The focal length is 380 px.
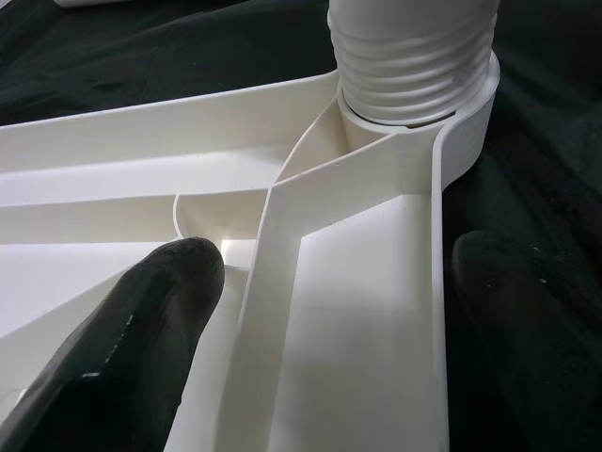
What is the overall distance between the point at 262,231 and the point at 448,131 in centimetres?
7.5

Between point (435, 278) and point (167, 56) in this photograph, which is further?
point (167, 56)

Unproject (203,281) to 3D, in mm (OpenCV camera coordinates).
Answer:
(-23, 13, 90)

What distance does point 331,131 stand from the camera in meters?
0.17

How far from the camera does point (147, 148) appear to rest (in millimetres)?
241

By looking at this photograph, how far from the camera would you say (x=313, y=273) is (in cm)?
16.2

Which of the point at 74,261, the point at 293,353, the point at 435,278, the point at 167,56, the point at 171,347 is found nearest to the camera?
the point at 171,347

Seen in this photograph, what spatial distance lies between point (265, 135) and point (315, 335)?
0.376ft

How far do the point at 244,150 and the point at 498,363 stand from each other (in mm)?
177

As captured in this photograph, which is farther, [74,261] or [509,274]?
[74,261]

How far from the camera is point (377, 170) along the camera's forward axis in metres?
0.15

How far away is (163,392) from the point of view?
69mm

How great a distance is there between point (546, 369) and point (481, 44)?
94 millimetres

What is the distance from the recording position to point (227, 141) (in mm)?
222

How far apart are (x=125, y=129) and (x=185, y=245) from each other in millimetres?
174

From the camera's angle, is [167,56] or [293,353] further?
[167,56]

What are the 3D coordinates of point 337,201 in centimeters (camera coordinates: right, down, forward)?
(1.4, -1.0, 16.2)

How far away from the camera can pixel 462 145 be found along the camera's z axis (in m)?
0.14

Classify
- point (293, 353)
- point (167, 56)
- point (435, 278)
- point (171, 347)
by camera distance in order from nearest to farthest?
point (171, 347) < point (435, 278) < point (293, 353) < point (167, 56)

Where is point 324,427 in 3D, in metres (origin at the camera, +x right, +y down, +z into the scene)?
(0.007, 0.068, 0.128)

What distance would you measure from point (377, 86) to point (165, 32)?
0.29 metres

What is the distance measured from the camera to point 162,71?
0.31 m

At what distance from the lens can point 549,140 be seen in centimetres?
16.1
